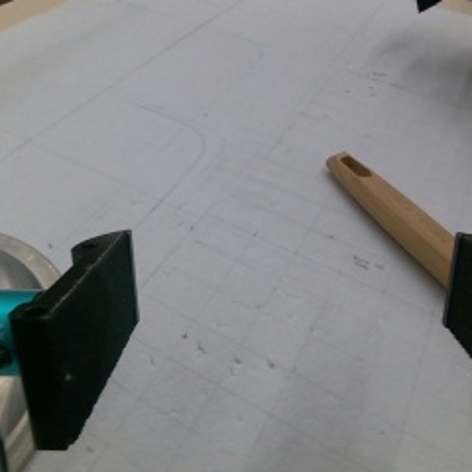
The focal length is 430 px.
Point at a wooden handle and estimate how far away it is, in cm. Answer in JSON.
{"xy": [404, 221], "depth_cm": 21.4}
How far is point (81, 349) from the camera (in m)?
0.077
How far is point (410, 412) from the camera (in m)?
0.165
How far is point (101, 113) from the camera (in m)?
0.291
